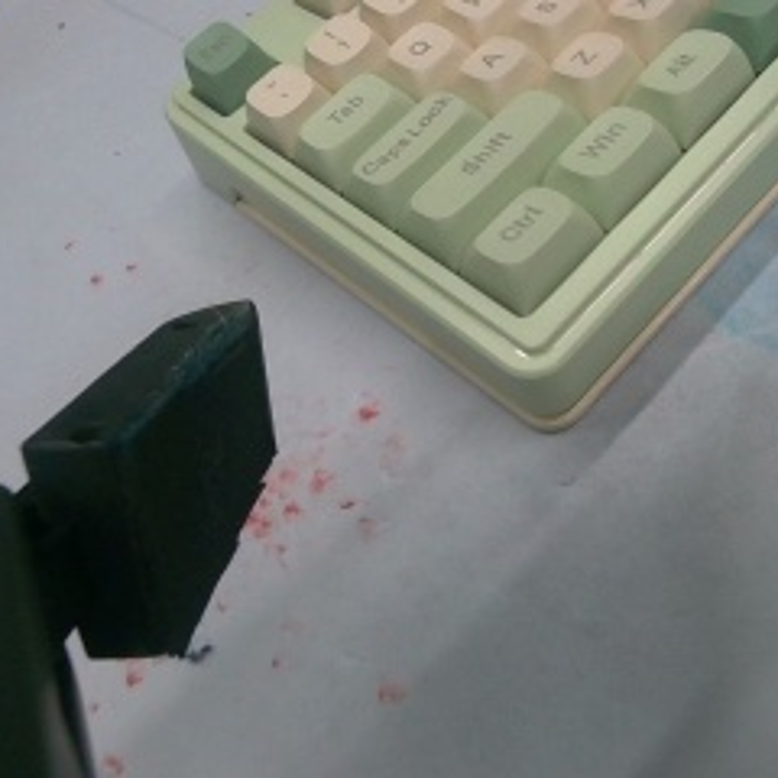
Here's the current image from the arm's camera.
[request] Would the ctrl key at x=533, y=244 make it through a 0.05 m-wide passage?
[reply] Yep
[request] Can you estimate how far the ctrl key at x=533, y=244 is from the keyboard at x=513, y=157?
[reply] My estimate is 0.022 m.
